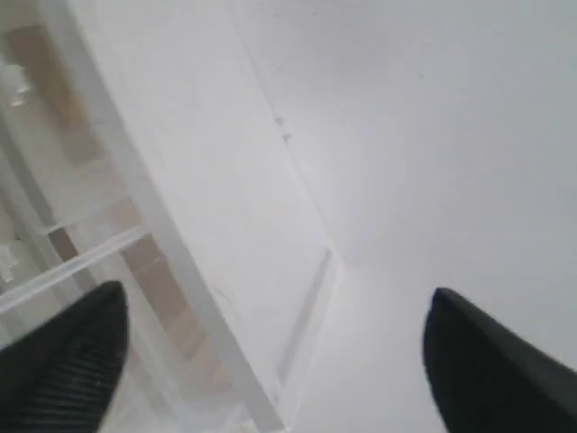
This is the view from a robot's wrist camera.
the spot at (278, 28) depth (from camera)	455 millimetres.
distance from the spot at (534, 303) to the spot at (385, 144)	217 millimetres.
direct distance the spot at (349, 81)–the spot at (407, 198)	133 millimetres.
distance from camera to the spot at (534, 303)	449 millimetres.
depth reading for the spot at (385, 144)	455 millimetres.
the spot at (563, 18) range from camera	392 millimetres.
line length the spot at (507, 306) to the spot at (278, 28)	367 millimetres.
camera range to the spot at (507, 306)	457 millimetres.
